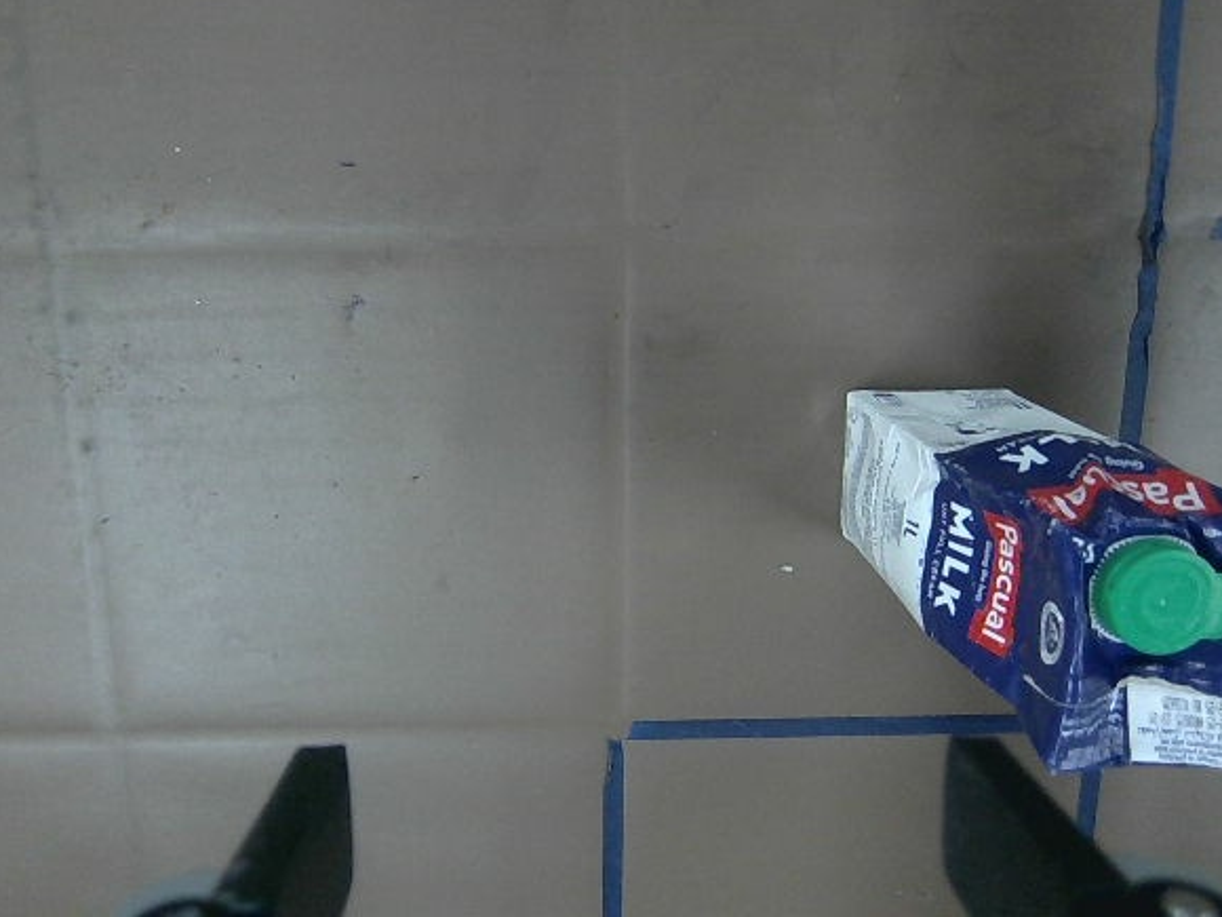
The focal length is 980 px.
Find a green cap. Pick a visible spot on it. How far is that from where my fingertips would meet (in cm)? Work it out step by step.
Where the fingertips would meet: at (641, 767), depth ≈ 16.0 cm
Green cap: at (1157, 595), depth ≈ 26.2 cm
Forward = object depth − fingertip depth = 26.2 − 16.0 = 10.2 cm
Right of the fingertips ≈ 14.6 cm
Down from the fingertips ≈ -0.9 cm
Straight-line distance = √(forward² + right² + down²) = √(10.2² + 14.6² + (-0.9)²) = 17.8 cm
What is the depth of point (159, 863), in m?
0.49
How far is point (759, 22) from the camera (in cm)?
41.0
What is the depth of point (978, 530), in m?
0.32
